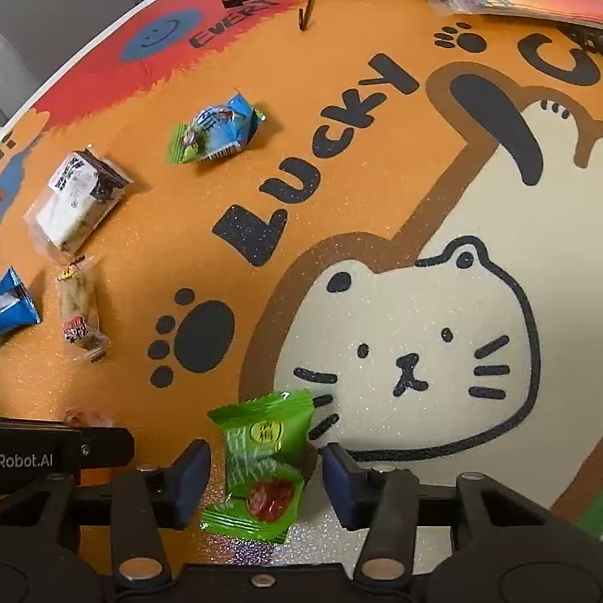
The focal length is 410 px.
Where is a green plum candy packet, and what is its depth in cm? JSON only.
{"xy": [263, 462], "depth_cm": 13.0}
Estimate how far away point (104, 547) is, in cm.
17.1
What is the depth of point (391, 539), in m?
0.065
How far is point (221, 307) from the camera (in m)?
0.200
